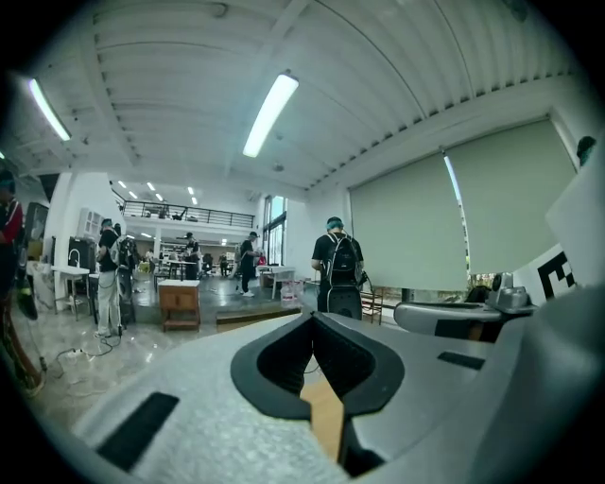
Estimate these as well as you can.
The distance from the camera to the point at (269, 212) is 542 centimeters.
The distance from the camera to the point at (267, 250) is 546 centimeters.
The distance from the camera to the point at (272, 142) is 180 centimeters.
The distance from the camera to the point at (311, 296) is 223 centimeters.
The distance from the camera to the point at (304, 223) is 341 centimeters.
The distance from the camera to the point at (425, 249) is 154 centimeters.
